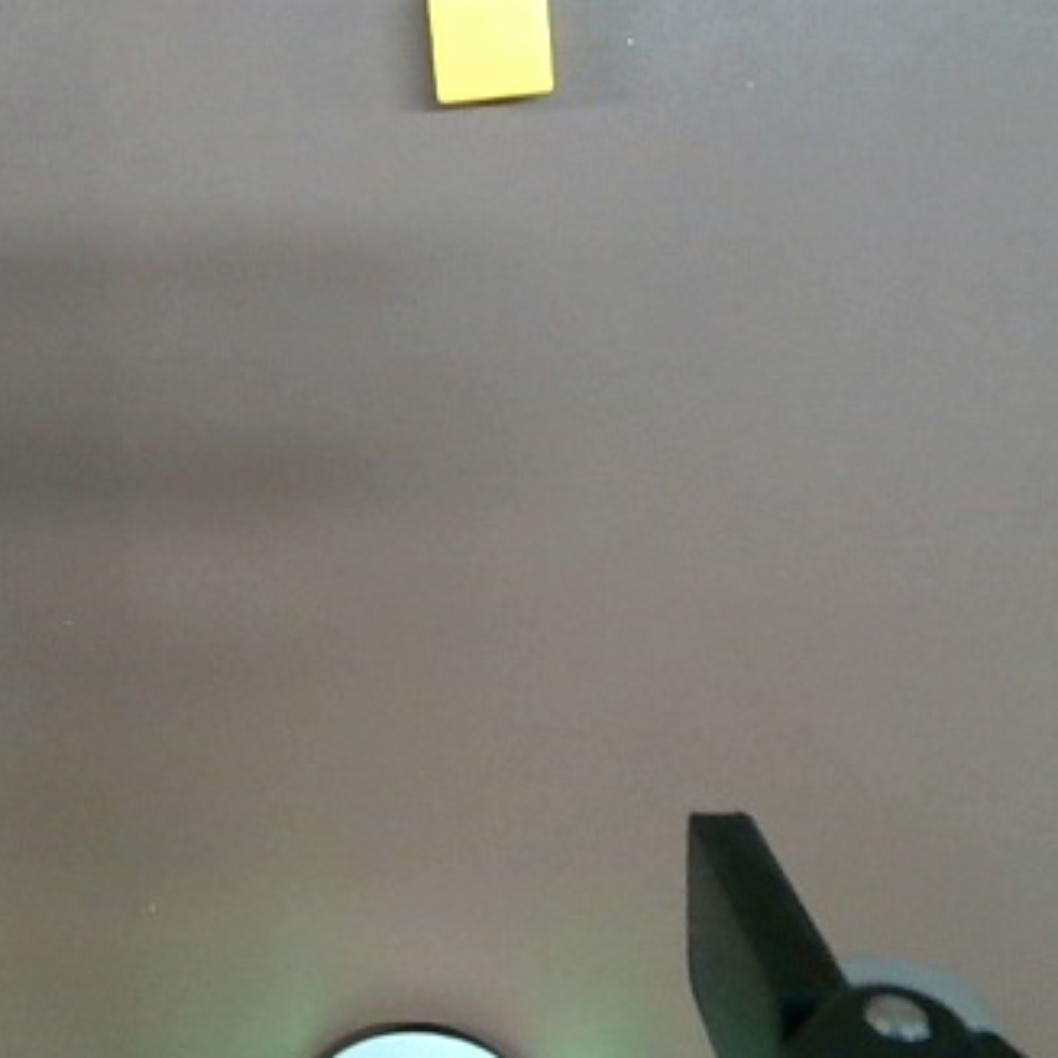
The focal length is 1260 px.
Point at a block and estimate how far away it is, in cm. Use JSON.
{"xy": [490, 37], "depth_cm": 53.4}
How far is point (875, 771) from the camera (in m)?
0.654
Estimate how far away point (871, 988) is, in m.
0.112
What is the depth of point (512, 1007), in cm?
70.7
